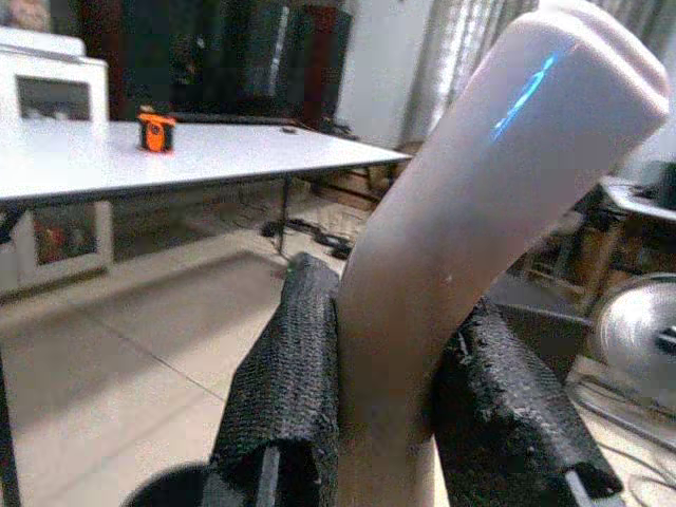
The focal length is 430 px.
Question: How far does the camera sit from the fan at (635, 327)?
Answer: 1246 millimetres

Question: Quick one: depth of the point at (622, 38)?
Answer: 63 millimetres

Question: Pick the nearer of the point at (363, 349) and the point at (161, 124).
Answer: the point at (363, 349)

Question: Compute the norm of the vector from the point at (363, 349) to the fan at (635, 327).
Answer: 1471 millimetres

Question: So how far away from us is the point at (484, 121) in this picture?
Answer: 62 millimetres

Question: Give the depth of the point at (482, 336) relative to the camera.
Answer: 67 millimetres

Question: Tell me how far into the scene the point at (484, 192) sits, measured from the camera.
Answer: 62 millimetres

